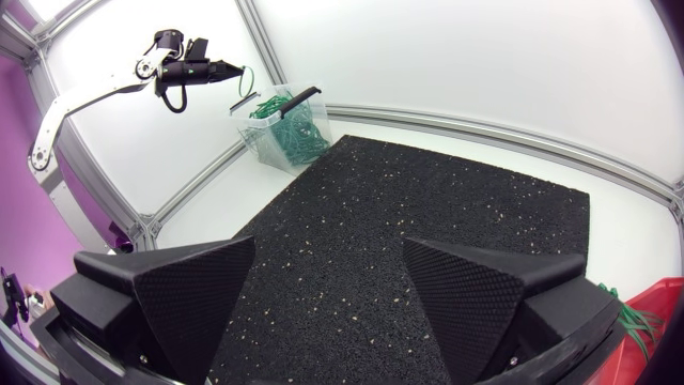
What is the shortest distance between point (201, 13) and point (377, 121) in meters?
0.694

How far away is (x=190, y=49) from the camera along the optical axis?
385 mm

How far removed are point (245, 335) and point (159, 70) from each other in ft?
1.603

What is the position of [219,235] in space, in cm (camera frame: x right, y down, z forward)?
(-26.2, 12.9, 51.4)

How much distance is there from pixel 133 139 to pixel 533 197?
1000 millimetres

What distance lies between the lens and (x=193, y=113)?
2.269ft

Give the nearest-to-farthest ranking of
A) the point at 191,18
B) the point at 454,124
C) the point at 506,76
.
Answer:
the point at 506,76, the point at 454,124, the point at 191,18

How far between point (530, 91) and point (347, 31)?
1.536 feet

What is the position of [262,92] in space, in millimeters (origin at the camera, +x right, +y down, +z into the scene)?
(-220, -278, 713)

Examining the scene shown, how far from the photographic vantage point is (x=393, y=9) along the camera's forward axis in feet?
1.421

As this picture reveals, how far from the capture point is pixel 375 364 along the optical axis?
0.738 feet

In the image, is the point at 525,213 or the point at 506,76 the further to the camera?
the point at 506,76

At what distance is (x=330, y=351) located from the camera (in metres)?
0.254

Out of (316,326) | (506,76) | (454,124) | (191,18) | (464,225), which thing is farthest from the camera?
(191,18)

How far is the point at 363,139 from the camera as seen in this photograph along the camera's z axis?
596mm

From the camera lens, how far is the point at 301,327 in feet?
0.954

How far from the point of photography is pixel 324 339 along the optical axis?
10.59 inches

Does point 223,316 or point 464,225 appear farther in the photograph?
point 464,225

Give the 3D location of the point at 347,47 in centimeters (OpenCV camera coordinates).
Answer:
(4.3, -36.3, 59.5)

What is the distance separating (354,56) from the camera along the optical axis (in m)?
0.604

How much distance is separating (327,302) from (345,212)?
169 millimetres

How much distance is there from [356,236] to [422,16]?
465 millimetres

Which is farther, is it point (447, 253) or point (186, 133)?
point (186, 133)
